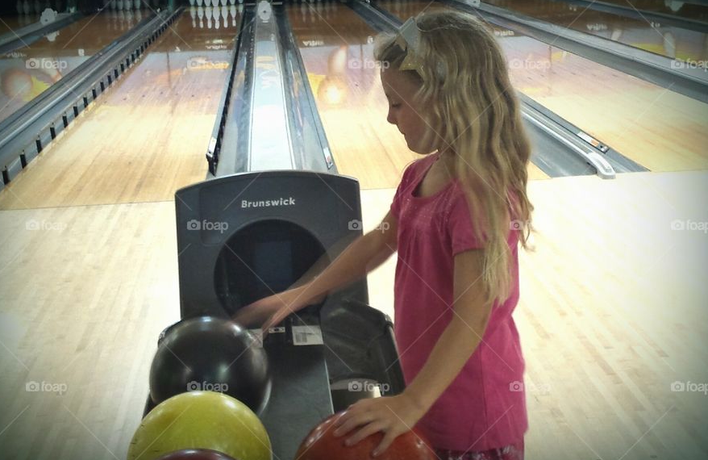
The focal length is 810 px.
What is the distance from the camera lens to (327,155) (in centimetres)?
380

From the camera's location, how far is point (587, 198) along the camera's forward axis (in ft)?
10.7

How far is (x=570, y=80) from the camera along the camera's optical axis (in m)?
5.12

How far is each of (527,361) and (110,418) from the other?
3.58 ft

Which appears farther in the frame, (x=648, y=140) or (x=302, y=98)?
(x=302, y=98)

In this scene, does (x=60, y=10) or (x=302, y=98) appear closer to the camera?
(x=302, y=98)

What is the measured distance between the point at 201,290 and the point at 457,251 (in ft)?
2.93

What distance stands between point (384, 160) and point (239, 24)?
4.62 m

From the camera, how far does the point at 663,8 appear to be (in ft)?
24.3

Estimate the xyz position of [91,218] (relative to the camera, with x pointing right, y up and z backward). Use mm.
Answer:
(-1063, 47, -3265)

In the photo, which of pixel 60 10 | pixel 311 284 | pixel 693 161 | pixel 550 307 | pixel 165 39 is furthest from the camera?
pixel 60 10

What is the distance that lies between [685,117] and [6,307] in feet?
11.1

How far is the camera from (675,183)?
3351 millimetres

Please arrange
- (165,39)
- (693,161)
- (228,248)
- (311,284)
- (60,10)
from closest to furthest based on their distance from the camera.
1. (311,284)
2. (228,248)
3. (693,161)
4. (165,39)
5. (60,10)

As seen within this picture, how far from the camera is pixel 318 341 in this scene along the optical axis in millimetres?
1830

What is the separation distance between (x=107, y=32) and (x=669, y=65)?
16.7 feet

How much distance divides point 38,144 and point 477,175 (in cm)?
350

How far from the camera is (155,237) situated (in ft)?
10.0

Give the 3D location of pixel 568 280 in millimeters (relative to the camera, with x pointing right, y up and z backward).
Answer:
(690, -162, -2597)

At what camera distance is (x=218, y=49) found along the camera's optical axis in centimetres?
667

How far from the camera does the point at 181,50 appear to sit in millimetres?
6804

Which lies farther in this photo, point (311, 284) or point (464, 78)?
point (311, 284)

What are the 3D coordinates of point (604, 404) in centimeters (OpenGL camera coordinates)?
(61, -42, -196)
